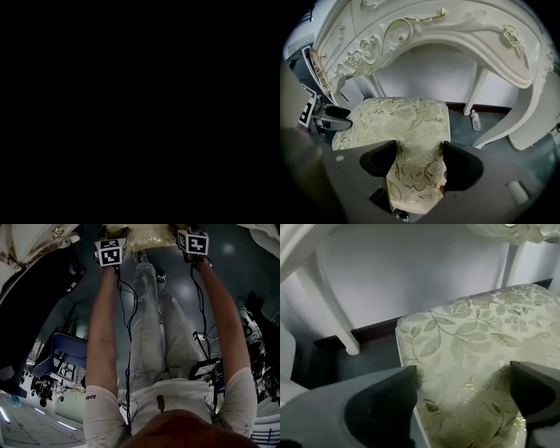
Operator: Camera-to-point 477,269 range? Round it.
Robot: ~51 cm
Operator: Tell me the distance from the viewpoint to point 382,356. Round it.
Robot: ~61 cm
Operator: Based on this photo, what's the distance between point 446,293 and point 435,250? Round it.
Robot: ~23 cm
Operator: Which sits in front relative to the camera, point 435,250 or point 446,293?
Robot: Point 435,250
